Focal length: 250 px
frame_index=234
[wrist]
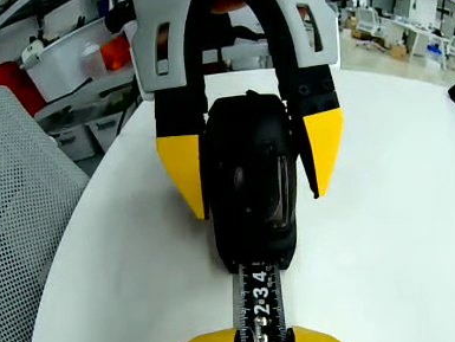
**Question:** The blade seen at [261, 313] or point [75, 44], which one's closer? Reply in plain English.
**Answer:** Between point [75, 44] and the blade seen at [261, 313], the lens is nearest to the blade seen at [261, 313].

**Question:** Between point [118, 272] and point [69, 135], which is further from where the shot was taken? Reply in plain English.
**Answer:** Seen from the camera, of point [69, 135] and point [118, 272] the further one is point [69, 135].

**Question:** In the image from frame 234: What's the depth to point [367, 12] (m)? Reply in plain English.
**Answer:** Point [367, 12] appears at a camera distance of 3.225 m.

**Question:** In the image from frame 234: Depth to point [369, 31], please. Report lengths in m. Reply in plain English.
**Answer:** Point [369, 31] has a depth from the camera of 3.342 m.

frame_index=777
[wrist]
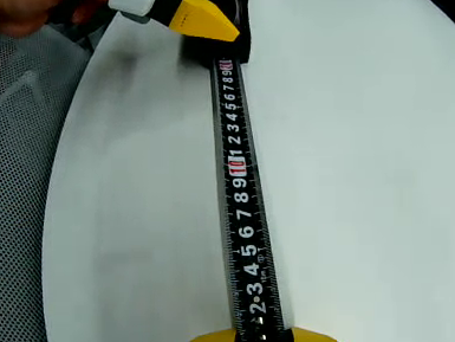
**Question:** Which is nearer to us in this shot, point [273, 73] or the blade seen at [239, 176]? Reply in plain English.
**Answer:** Of the two, point [273, 73] and the blade seen at [239, 176], the one nearest the camera is the blade seen at [239, 176].

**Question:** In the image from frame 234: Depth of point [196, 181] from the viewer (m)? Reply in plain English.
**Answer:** Looking through the camera, point [196, 181] is about 0.126 m away.

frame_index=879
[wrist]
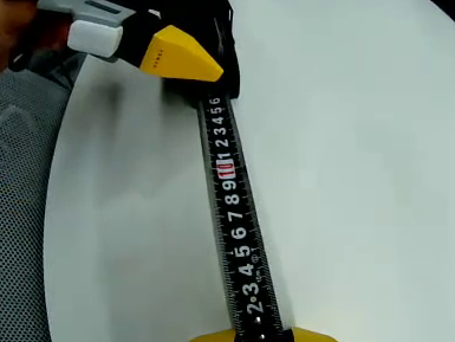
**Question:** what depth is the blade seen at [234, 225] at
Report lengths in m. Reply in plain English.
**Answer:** The camera's distance to the blade seen at [234, 225] comes out to 0.123 m.

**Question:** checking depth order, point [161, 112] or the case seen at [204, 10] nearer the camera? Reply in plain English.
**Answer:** Measured from the camera, the closer of point [161, 112] and the case seen at [204, 10] is the case seen at [204, 10].

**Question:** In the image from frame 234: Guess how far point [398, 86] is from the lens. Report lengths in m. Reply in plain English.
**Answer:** By my estimate, point [398, 86] is 0.352 m from the camera.

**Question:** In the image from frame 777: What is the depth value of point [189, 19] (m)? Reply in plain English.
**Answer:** The depth of point [189, 19] is 0.156 m.

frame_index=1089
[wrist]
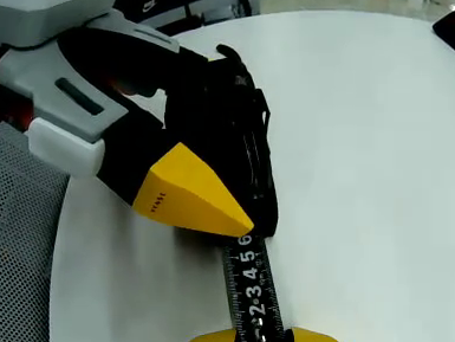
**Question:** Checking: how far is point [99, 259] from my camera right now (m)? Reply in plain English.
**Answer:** By my estimate, point [99, 259] is 0.170 m from the camera.

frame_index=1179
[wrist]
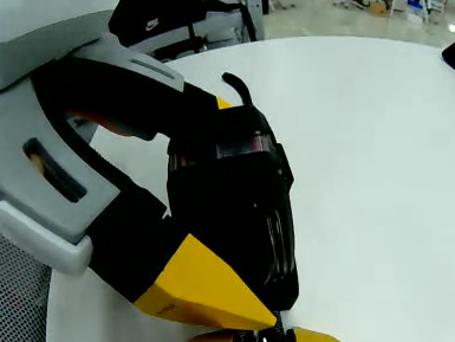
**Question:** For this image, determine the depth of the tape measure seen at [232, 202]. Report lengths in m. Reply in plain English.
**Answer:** The estimated depth of the tape measure seen at [232, 202] from the camera is 0.081 m.

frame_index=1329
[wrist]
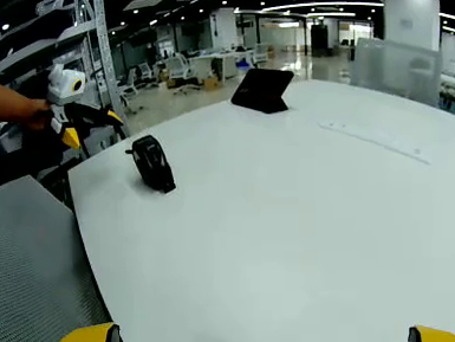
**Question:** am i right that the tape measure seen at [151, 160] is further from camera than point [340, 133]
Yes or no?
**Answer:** no

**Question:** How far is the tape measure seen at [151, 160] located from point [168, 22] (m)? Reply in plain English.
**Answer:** The tape measure seen at [151, 160] and point [168, 22] are 6.572 m apart.

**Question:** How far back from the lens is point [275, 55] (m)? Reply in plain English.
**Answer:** Measured from the camera, point [275, 55] is 5.404 m away.

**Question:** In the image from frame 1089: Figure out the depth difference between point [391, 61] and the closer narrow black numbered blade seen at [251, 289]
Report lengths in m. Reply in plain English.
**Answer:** The offset in depth of point [391, 61] relative to the narrow black numbered blade seen at [251, 289] is 0.122 m.

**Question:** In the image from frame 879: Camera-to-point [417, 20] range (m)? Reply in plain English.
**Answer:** The z-distance from the camera to point [417, 20] is 0.217 m.

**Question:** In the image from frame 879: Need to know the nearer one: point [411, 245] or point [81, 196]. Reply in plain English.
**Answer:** Of point [411, 245] and point [81, 196], the one in front from the camera's view is point [411, 245].

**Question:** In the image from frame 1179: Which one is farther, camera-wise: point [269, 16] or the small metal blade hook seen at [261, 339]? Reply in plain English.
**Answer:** As for point [269, 16] and the small metal blade hook seen at [261, 339], the farther away is point [269, 16].

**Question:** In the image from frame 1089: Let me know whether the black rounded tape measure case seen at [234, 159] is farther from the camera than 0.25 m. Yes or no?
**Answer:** no

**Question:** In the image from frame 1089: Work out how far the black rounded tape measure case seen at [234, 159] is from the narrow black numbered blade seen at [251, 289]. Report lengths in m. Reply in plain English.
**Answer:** Straight-line distance, the black rounded tape measure case seen at [234, 159] to the narrow black numbered blade seen at [251, 289]: 0.066 m.

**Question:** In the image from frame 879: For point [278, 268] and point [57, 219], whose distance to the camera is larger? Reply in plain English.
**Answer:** Of point [278, 268] and point [57, 219], the camera is farther from point [57, 219].

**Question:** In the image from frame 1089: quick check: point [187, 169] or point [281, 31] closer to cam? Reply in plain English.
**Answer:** Comparing point [187, 169] with point [281, 31], the nearer to the camera is point [187, 169].

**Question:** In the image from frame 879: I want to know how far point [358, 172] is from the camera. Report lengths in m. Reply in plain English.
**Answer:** Point [358, 172] is at a depth of 0.145 m.

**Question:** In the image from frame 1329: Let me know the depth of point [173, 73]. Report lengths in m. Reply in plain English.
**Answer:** Point [173, 73] has a depth from the camera of 4.826 m.

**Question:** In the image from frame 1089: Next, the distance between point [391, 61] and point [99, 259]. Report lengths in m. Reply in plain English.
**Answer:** The direct distance between point [391, 61] and point [99, 259] works out to 0.369 m.

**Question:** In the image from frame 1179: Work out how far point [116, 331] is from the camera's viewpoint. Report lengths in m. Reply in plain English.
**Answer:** The camera sees point [116, 331] at a depth of 0.133 m.

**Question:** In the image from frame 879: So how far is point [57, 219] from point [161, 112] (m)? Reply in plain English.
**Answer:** The 3D distance between point [57, 219] and point [161, 112] comes to 0.131 m.

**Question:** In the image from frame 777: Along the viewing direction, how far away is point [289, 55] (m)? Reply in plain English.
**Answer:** The distance from the camera to point [289, 55] is 0.202 m.

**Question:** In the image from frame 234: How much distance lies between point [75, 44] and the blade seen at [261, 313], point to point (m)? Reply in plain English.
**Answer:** Measured in 3D, the distance from point [75, 44] to the blade seen at [261, 313] is 1.204 m.

